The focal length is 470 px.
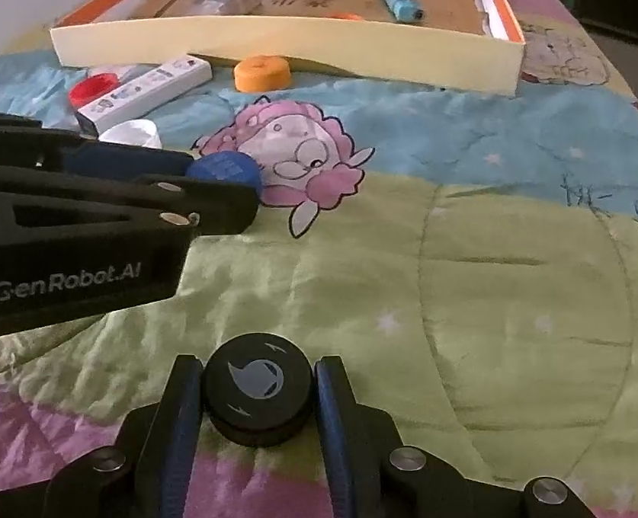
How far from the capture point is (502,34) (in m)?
0.264

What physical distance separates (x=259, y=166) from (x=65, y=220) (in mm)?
105

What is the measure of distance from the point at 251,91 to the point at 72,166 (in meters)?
0.119

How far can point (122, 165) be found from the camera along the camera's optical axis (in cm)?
15.4

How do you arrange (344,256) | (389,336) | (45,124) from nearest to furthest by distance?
1. (389,336)
2. (344,256)
3. (45,124)

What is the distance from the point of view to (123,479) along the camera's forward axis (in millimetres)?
70

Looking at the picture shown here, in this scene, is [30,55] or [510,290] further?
[30,55]

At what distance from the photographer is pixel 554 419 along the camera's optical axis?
12.1cm

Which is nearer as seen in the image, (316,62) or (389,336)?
(389,336)

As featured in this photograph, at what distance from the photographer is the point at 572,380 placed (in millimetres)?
128

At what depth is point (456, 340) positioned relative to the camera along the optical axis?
13.9cm

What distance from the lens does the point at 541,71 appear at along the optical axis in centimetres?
26.0

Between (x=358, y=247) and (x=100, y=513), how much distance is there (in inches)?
4.80

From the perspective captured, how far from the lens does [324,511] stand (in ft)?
0.348

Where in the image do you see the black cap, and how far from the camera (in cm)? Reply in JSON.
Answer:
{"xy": [258, 389], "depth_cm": 11.5}

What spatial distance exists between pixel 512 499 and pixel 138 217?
0.093 metres

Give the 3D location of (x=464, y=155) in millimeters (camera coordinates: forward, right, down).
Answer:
(200, 66, -46)

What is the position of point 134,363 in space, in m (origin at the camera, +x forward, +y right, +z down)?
(0.134, -0.056, 0.032)
